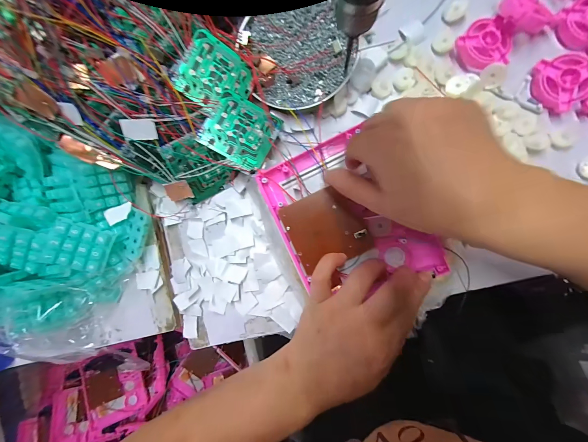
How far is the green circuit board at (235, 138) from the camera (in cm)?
27.1
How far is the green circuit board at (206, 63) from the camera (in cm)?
26.6
